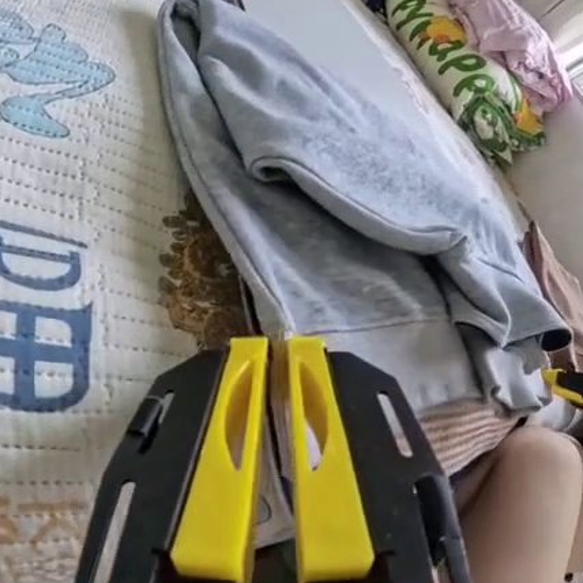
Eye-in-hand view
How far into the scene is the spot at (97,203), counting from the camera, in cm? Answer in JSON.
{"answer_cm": 23.0}
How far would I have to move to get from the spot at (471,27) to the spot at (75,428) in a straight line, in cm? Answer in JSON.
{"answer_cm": 221.1}
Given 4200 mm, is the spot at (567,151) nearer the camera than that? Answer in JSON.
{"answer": true}
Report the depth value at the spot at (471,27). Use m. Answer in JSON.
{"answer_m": 1.552}
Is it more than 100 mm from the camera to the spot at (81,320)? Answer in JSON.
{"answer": true}
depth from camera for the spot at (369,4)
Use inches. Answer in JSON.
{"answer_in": 76.2}
